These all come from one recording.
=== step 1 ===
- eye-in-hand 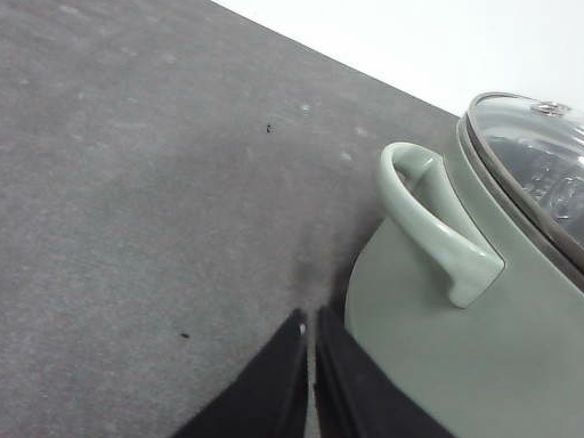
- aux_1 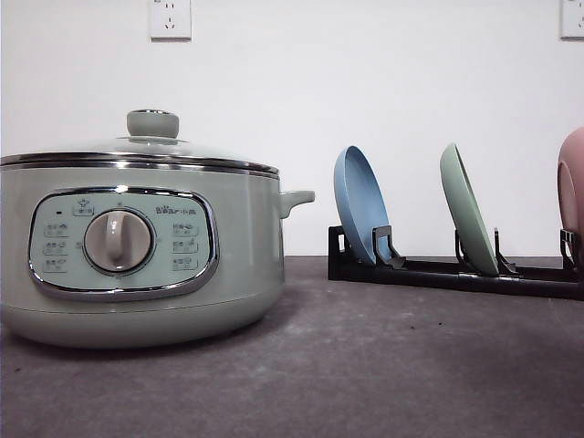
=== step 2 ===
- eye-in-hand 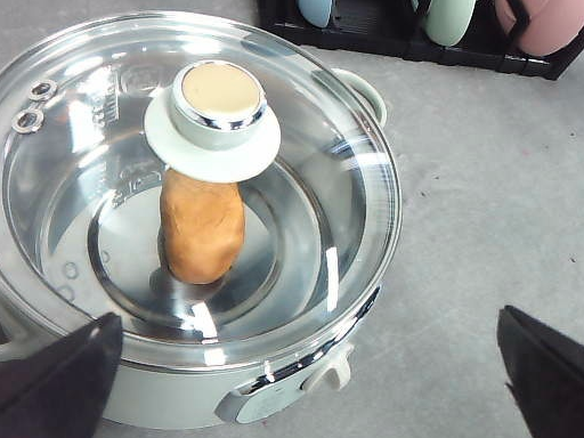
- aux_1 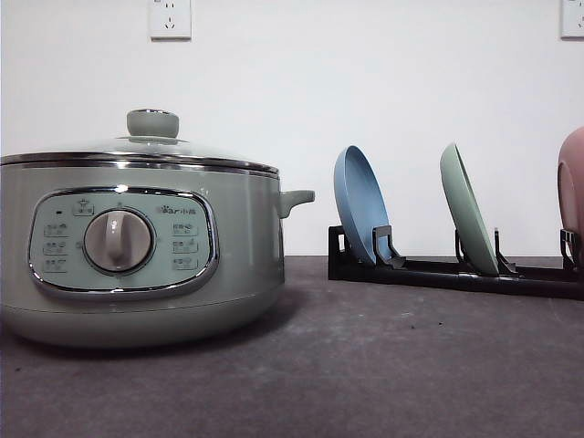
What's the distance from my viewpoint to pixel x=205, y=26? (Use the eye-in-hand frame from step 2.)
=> 0.364 meters
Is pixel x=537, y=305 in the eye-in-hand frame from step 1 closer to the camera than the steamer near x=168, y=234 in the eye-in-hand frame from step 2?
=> Yes
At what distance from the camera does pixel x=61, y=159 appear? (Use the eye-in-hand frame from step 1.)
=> 0.328 meters
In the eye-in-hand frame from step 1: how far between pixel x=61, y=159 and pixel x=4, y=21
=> 0.188 meters
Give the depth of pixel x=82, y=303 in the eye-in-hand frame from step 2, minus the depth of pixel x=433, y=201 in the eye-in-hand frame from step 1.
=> 0.130 meters
